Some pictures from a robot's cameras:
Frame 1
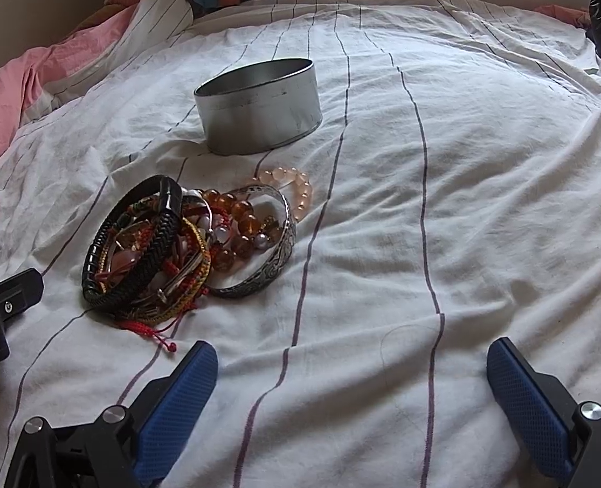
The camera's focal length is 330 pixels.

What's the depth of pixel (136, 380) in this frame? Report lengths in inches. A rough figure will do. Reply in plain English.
About 4 inches from the camera.
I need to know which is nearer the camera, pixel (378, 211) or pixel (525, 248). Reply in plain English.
pixel (525, 248)
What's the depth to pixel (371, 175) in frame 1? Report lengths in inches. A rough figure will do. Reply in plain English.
About 7 inches.
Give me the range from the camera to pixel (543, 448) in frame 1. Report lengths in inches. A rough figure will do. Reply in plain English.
Roughly 2 inches.
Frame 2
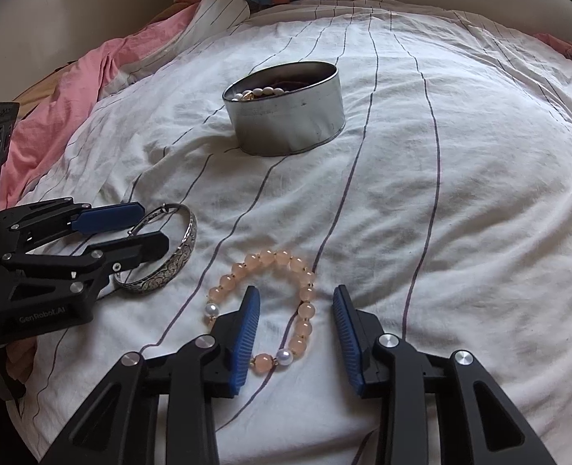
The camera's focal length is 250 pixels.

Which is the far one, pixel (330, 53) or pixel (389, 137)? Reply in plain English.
Pixel (330, 53) is the more distant one.
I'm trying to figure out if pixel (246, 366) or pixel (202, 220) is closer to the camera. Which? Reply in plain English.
It's pixel (246, 366).
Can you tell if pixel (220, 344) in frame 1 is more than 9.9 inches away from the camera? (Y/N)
N.
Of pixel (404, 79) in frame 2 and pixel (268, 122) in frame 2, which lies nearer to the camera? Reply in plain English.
Pixel (268, 122) in frame 2 is nearer.
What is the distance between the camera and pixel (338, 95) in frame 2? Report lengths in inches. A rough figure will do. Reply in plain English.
I'd say 7 inches.
